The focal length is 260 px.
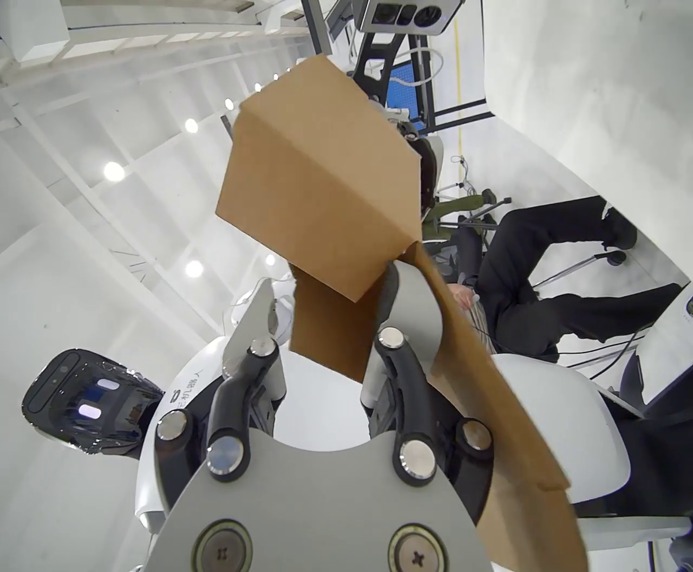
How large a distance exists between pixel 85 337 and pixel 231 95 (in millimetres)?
4401

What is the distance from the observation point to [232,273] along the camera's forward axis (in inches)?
171.93

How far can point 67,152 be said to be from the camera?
2.69m

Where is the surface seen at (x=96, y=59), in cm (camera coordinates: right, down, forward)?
(-287.4, -268.2, 288.0)

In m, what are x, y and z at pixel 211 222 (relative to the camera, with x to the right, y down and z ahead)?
(-1.923, -0.884, 4.127)

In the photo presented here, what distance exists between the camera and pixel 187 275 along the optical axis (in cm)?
374.0

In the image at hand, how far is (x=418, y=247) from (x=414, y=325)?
49 mm

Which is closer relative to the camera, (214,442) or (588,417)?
(214,442)

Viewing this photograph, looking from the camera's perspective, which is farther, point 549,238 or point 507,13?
point 549,238

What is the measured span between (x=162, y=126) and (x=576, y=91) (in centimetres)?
468.6

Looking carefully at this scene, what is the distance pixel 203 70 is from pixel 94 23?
5.663ft

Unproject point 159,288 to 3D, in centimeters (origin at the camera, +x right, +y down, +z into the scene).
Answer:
(-227.7, 14.0, 340.5)

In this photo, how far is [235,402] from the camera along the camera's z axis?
2.80 inches

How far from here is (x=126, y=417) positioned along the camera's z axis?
437mm

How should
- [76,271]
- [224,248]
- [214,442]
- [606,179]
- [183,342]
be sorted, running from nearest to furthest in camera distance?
[214,442] < [606,179] < [76,271] < [183,342] < [224,248]

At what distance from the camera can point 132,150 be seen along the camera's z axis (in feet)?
10.64

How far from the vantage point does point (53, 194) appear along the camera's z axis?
2574 mm

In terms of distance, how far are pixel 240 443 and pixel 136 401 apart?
1.797 ft

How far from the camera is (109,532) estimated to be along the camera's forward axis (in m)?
3.07

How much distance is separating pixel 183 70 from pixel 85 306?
3650 mm

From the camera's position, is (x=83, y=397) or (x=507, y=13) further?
(x=83, y=397)

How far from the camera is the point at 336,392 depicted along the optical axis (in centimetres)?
34.7

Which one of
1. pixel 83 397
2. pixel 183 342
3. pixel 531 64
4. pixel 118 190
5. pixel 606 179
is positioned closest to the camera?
pixel 606 179
